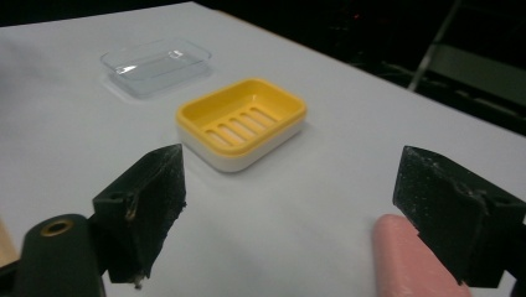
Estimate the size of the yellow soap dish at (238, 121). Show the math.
Physical span ≈ 13.5 cm
Edges: (190, 145), (302, 101)
Apparent span = √((302 - 190)² + (145 - 101)²) = 120 px
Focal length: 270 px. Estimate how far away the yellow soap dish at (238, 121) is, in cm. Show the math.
Distance = focal length × physical span / apparent span = 270 × 13.5 / 120 = 30.4 cm
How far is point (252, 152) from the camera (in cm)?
25.3
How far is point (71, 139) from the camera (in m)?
0.278
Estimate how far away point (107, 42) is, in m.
0.461
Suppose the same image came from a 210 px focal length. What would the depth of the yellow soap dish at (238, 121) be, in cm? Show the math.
Distance = focal length × physical span / apparent span = 210 × 13.5 / 120 = 23.6 cm
